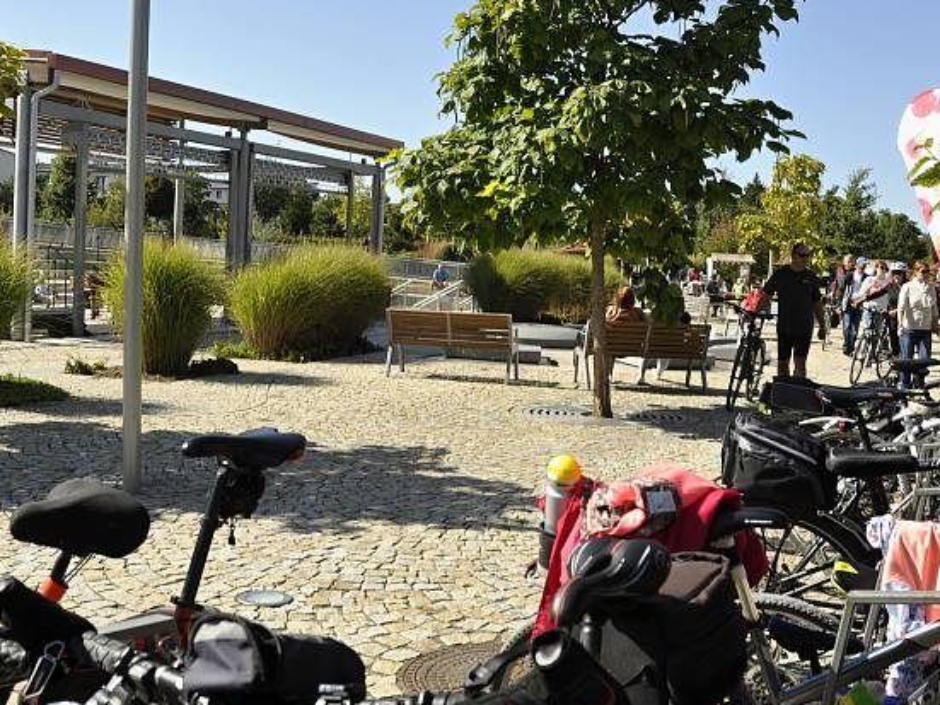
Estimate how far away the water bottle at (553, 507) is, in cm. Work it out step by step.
Endpoints: (561, 453), (544, 570)
Actual span ≈ 31.3 cm
Span in the image = √((561 - 544)² + (570 - 453)²) = 118 px
Focal length ≈ 1210 px
Distance from the camera = focal length · actual span / span in the image = 1210 · 31.3 / 118 = 321.0 cm
